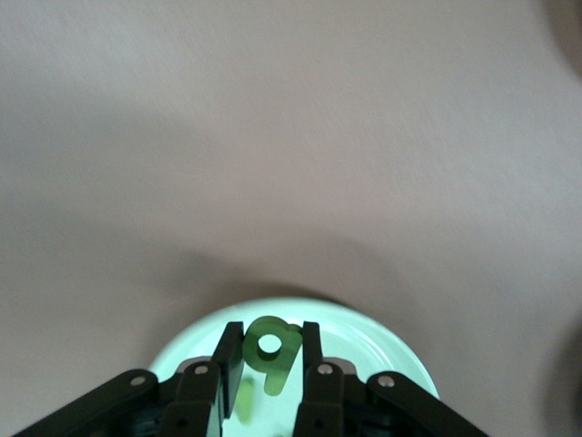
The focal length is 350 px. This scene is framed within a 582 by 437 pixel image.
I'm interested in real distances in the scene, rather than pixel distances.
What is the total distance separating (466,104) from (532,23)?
0.181 ft

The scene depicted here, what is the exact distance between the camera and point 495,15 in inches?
7.83

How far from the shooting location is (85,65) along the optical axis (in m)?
0.202

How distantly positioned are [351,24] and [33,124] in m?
0.196

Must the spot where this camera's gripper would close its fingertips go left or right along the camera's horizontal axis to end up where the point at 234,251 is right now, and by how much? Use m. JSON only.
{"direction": "left", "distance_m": 0.028}

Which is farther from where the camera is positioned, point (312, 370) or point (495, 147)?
point (495, 147)

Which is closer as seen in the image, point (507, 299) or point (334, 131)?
point (334, 131)

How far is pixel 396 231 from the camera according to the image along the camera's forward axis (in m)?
0.224

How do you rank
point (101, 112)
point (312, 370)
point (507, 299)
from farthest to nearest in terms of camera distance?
point (507, 299), point (101, 112), point (312, 370)

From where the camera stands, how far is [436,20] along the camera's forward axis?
0.653 ft

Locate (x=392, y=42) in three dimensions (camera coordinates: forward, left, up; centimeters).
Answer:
(20.1, -5.7, 10.3)

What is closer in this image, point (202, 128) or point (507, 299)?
point (202, 128)

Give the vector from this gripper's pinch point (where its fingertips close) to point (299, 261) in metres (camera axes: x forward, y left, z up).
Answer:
(0.064, -0.014, 0.037)

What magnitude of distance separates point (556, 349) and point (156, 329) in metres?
0.275

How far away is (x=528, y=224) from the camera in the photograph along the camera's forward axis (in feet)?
0.735

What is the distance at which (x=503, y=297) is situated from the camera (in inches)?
9.22

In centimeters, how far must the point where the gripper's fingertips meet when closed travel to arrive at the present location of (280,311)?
4.6

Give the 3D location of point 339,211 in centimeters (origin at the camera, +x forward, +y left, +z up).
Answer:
(22.1, -2.9, 0.7)

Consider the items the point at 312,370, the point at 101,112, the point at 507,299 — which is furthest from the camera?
the point at 507,299

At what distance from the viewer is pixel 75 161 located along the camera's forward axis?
0.214 meters

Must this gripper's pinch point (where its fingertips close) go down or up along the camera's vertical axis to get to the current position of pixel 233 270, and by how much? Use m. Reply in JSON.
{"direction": "up", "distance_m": 0.031}

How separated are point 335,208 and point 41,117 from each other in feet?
0.605

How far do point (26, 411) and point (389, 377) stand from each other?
273mm

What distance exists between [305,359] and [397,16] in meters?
0.189

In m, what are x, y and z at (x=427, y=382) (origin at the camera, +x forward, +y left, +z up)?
(0.213, -0.082, -0.098)

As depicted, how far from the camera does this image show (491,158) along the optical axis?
0.707 ft

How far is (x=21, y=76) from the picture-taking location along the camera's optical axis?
0.203 metres
